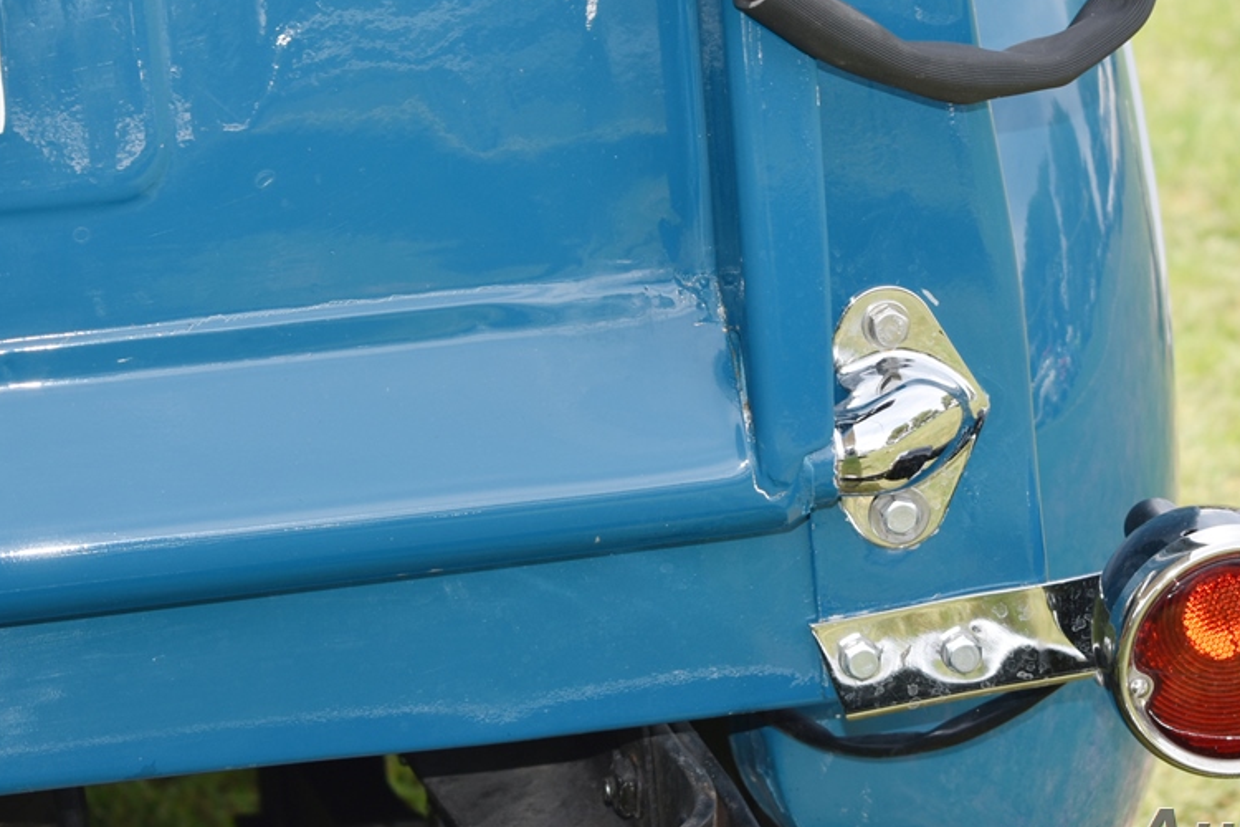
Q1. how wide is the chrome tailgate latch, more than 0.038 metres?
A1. yes

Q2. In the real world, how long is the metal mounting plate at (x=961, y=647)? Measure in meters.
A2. 0.11 metres or so.

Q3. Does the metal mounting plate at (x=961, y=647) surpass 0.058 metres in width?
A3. no

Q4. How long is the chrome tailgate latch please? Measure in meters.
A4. It comes to about 0.11 metres.

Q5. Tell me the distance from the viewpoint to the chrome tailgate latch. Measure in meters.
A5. About 1.20 metres from the camera.

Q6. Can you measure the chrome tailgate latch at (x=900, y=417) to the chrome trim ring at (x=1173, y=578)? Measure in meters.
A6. My estimate is 0.13 metres.

